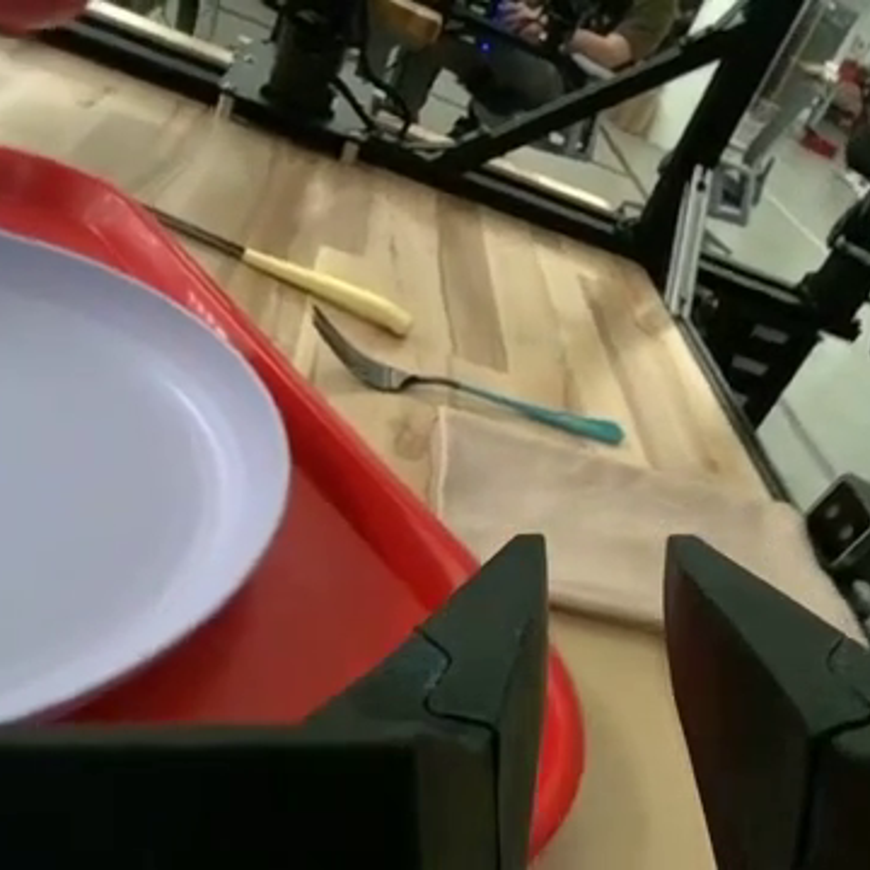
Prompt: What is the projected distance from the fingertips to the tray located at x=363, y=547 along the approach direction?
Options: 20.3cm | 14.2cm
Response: 20.3cm

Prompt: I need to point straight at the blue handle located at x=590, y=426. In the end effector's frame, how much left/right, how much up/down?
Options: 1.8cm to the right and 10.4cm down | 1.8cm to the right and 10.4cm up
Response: 1.8cm to the right and 10.4cm down

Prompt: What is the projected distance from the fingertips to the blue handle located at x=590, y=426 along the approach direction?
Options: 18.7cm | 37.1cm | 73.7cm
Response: 37.1cm

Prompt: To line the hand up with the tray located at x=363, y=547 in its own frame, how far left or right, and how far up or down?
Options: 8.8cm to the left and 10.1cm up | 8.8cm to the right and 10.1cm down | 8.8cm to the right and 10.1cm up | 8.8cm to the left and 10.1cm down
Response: 8.8cm to the left and 10.1cm down

